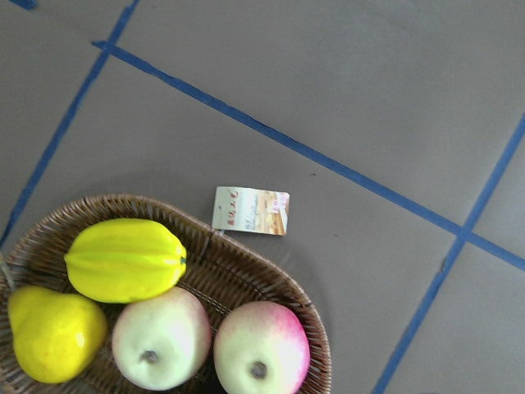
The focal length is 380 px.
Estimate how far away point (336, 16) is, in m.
0.38
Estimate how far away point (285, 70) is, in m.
0.38
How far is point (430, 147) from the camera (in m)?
0.37
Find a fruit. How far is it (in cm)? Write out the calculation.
Location: (261, 350)
Edge pixels: (214, 347), (308, 347)
Apparent span = 308 - 214 = 94 px
Real span: about 7.7 cm
Distance from the camera = focal length * real span / apparent span = 380 * 7.7 / 94 = 31.1 cm
